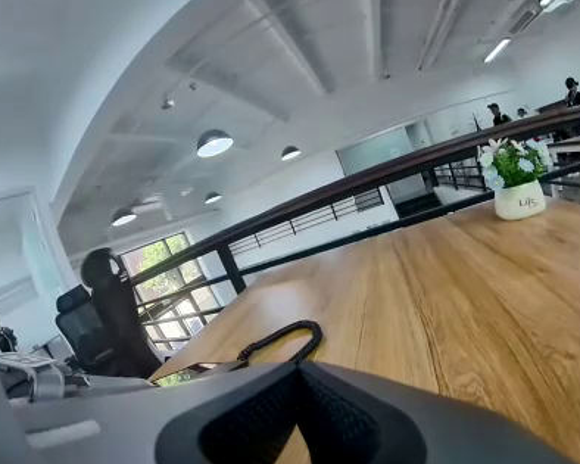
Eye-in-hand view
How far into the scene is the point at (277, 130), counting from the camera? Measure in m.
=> I'd estimate 5.700 m.
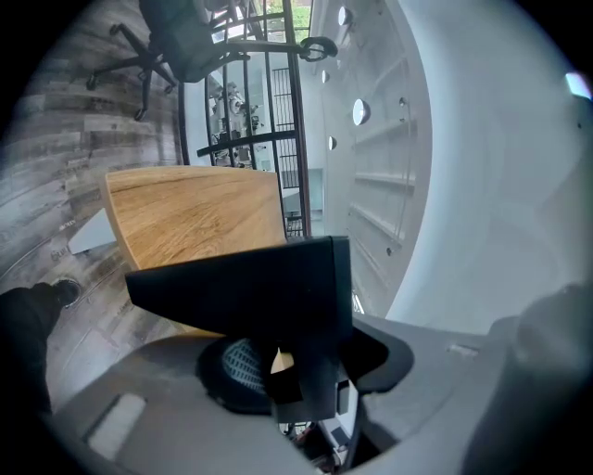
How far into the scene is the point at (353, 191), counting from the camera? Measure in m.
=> I'd estimate 5.726 m.
